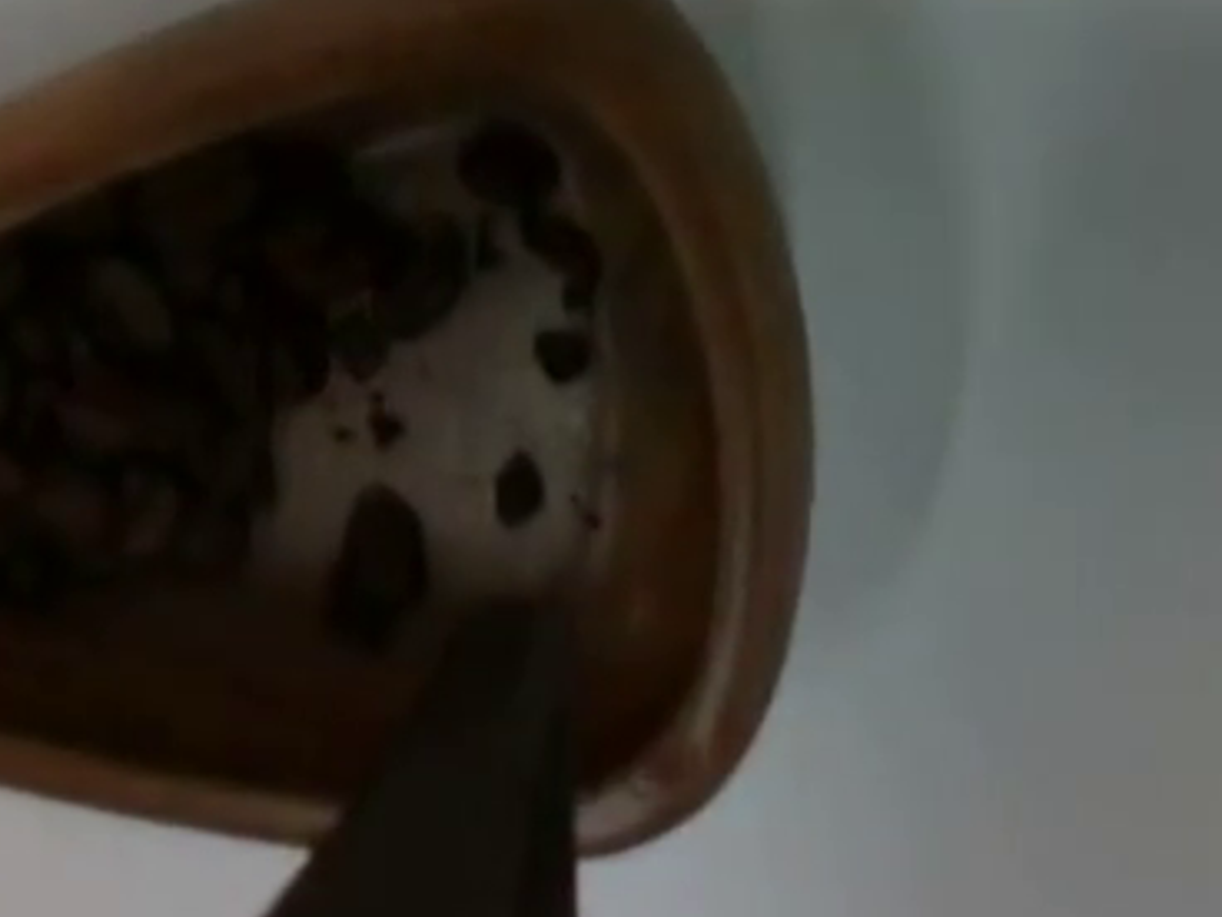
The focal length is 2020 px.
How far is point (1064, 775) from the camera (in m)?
0.194
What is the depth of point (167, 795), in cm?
17.1
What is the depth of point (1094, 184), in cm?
18.5
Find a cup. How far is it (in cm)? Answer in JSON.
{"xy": [662, 141], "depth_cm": 16.2}
